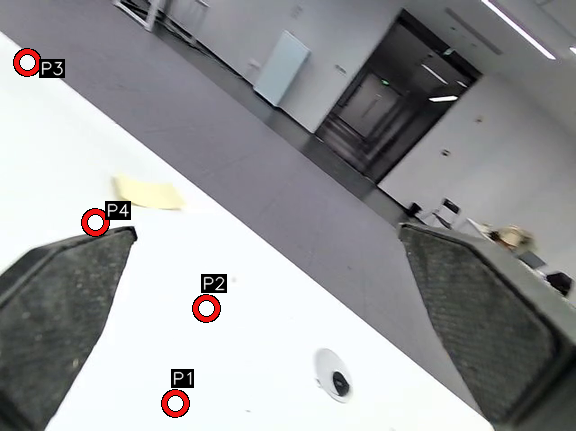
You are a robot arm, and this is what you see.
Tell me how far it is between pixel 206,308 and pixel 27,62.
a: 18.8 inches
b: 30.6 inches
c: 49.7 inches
a

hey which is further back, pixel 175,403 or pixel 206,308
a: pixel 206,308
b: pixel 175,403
a

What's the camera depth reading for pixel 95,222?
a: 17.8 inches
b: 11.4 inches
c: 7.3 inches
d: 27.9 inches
b

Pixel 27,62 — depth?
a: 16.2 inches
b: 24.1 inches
a

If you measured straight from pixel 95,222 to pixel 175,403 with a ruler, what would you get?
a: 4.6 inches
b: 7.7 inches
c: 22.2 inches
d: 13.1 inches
b

